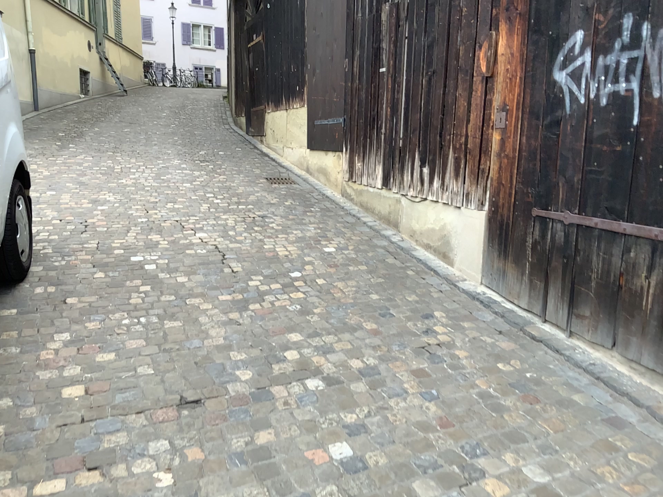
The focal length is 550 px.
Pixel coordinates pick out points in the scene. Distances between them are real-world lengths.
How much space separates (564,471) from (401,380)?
0.84 m

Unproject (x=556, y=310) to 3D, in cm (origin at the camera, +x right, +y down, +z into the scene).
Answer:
(137, 37, 329)

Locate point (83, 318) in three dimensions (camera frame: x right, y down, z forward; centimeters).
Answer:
(-142, 41, 322)

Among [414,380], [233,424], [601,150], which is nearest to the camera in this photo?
[233,424]

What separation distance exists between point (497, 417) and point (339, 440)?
2.41 ft

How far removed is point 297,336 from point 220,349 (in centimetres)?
45

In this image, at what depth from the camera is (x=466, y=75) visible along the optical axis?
4.05 metres

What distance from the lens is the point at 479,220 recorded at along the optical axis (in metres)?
4.03

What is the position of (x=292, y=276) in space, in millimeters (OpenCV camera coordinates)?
(-249, 211, 4117)

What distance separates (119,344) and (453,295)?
223 centimetres

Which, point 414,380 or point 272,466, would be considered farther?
point 414,380

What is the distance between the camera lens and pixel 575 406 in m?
2.56

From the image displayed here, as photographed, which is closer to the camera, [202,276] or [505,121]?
[505,121]

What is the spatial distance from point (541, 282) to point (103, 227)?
367 centimetres

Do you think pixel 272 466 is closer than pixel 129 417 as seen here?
Yes

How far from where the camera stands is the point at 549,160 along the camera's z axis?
329 centimetres

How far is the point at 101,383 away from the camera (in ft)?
8.40

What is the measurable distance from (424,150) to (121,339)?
2952mm

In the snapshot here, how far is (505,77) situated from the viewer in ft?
11.9

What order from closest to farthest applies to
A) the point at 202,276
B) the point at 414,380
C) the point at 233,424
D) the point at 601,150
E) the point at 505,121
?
the point at 233,424 → the point at 414,380 → the point at 601,150 → the point at 505,121 → the point at 202,276

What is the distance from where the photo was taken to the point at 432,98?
4562 millimetres

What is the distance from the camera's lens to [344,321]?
11.1 feet

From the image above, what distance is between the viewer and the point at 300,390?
102 inches
